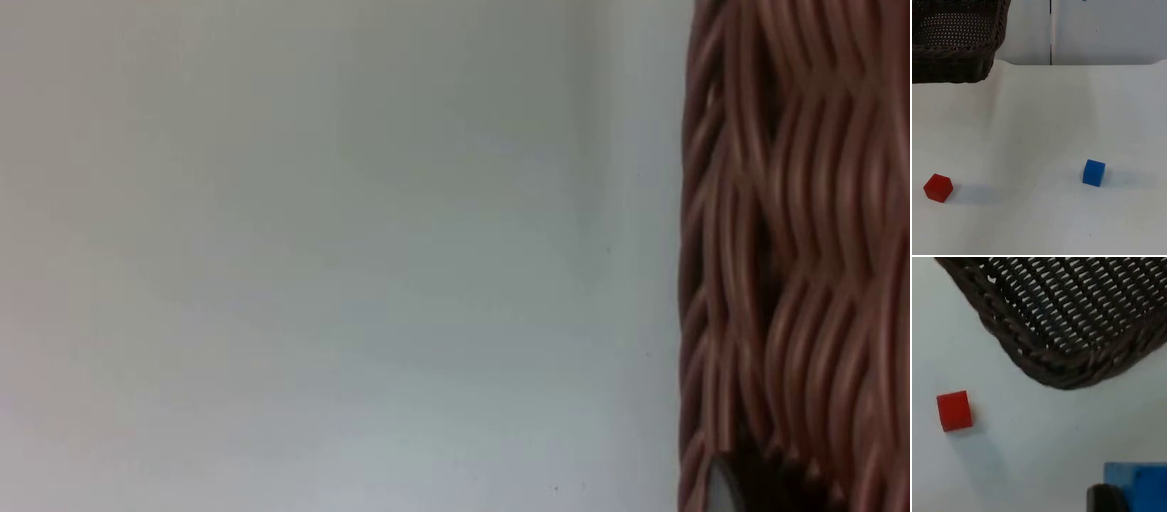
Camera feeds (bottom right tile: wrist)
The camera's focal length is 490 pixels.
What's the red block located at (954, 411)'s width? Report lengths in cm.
3.0 centimeters
